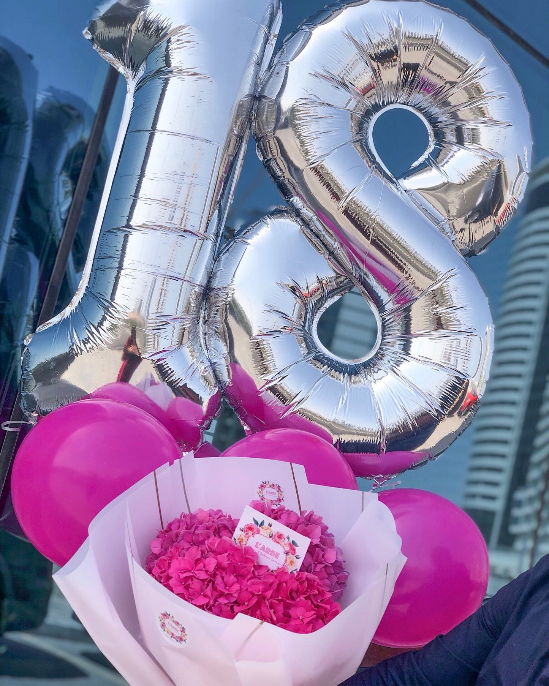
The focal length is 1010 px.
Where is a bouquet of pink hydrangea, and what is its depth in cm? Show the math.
Pixel: (241, 573)
Opposite edges: (151, 549), (344, 586)
Apparent span = √((344 − 151)² + (586 − 549)²) = 197 px
Real span ≈ 25.0 cm
Distance from the camera = focal length × real span ÷ apparent span = 1010 × 25.0 ÷ 197 = 128.2 cm
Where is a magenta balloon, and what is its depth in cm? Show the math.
Pixel: (81, 469)
Opposite edges: (21, 525), (143, 411)
Apparent span = √((143 − 21)² + (525 − 411)²) = 167 px
Real span ≈ 26.5 cm
Distance from the camera = focal length × real span ÷ apparent span = 1010 × 26.5 ÷ 167 = 160.3 cm
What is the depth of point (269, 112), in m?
1.938
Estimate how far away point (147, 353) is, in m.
1.829
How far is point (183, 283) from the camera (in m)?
1.874
